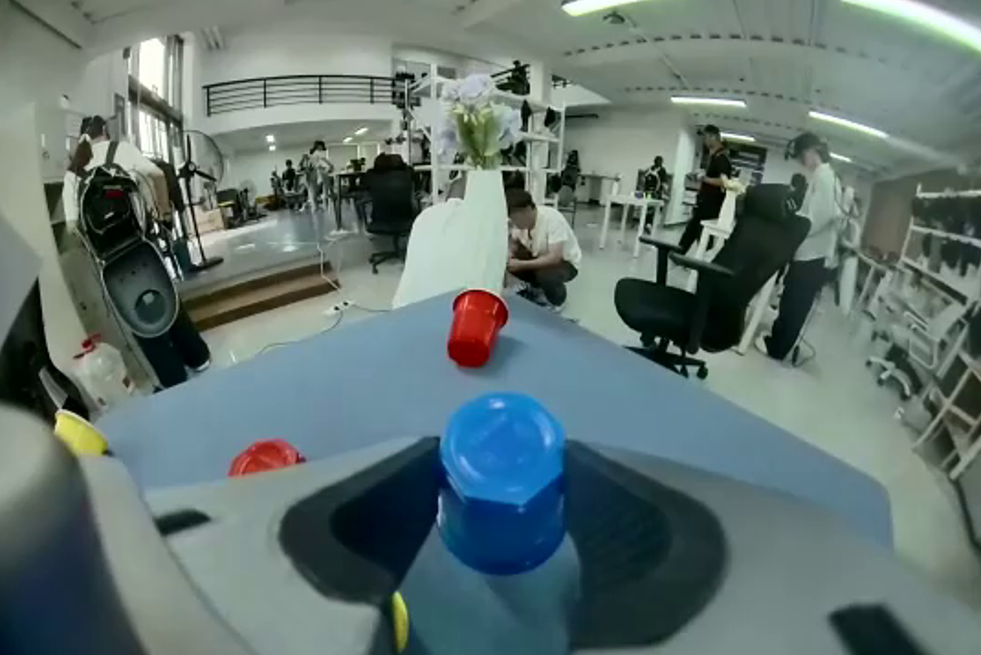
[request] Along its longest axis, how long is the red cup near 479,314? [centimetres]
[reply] It's 9.2 cm long.
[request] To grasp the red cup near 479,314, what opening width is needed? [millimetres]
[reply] 53 mm wide.
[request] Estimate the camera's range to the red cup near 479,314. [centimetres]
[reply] Estimated at 32.5 cm.
